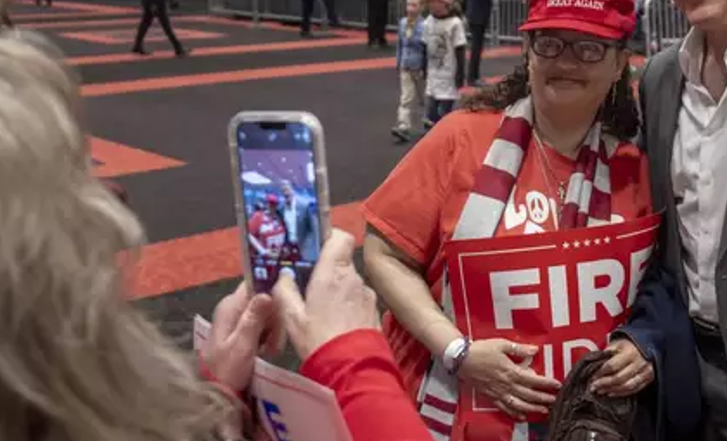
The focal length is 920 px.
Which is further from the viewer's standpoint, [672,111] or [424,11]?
[424,11]

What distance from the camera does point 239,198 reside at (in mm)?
1372

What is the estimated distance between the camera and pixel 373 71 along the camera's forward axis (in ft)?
41.5

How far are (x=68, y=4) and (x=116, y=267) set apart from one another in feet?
83.4

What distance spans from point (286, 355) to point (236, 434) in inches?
7.6

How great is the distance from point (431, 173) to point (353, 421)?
881 mm

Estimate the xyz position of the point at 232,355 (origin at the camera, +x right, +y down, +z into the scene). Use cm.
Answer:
(-17, 18, 124)

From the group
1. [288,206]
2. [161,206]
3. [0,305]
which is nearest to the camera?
[0,305]

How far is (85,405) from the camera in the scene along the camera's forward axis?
792mm

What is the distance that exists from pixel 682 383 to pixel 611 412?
0.55 feet

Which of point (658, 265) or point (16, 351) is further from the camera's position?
point (658, 265)

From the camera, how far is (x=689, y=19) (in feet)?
5.71

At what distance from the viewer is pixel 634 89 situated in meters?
2.00

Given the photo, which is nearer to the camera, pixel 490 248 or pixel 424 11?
pixel 490 248

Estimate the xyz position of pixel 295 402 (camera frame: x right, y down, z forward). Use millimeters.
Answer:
(-81, 217, 1115)

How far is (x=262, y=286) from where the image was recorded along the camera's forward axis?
1305 millimetres

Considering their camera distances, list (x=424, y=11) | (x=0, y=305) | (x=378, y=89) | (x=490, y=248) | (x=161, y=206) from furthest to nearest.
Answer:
1. (x=378, y=89)
2. (x=424, y=11)
3. (x=161, y=206)
4. (x=490, y=248)
5. (x=0, y=305)

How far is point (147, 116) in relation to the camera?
972 cm

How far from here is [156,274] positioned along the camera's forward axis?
5152mm

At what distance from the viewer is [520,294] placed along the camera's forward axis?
5.78 feet

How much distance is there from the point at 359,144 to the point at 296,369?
7.15 meters

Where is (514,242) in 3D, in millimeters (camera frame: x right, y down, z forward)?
(287, 43, 1730)

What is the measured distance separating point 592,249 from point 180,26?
18050 millimetres
